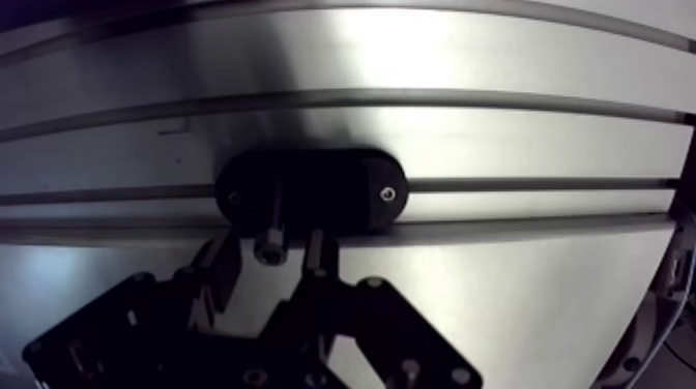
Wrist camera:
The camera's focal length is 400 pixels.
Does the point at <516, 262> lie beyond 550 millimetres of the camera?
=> No
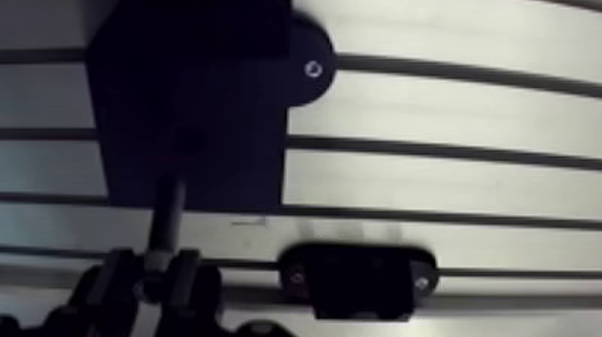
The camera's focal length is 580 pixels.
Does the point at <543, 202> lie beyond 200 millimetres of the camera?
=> Yes
